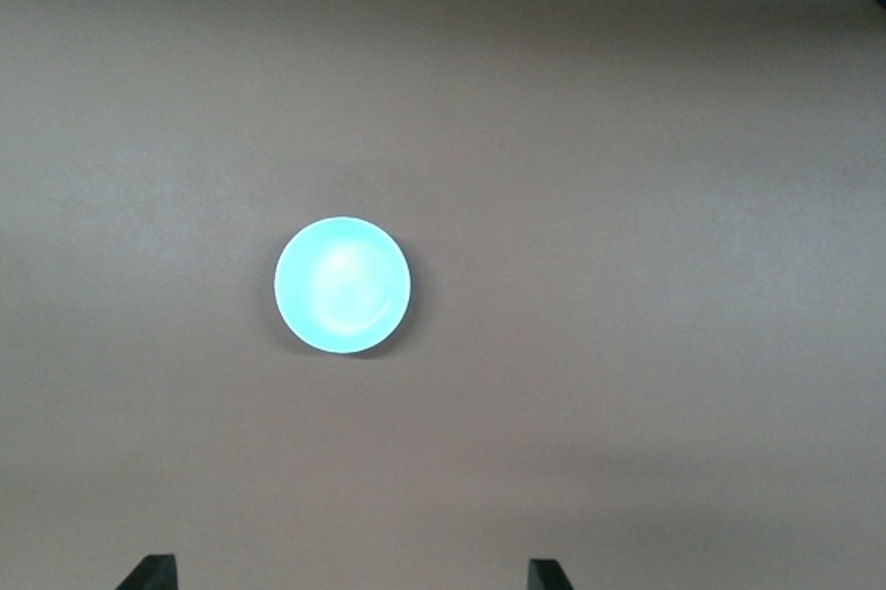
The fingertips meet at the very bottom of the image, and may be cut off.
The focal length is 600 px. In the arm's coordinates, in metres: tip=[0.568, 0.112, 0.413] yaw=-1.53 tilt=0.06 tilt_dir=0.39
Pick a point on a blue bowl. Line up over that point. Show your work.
Blue bowl: pixel (343, 286)
Where the gripper would land: (391, 391)
Error right in the picture ~ -0.043 m
Error up in the picture ~ 0.101 m
Picture right, in the arm's axes = (cos(yaw), sin(yaw)) = (cos(-1.53), sin(-1.53)) = (0.041, -0.999)
Picture up, in the arm's axes = (-sin(yaw), cos(yaw)) = (0.999, 0.041)
Move = error right * picture right + error up * picture up = -0.043 * (0.041, -0.999) + 0.101 * (0.999, 0.041) = (0.099, 0.047) m
Goal = tip + move = (0.568, 0.112) + (0.099, 0.047) = (0.667, 0.159) m
Length of the move = sqrt(0.099**2 + 0.047**2) = 0.110 m
Lined up before moving (within 0.02 m)? 0.110 >= 0.02, so no
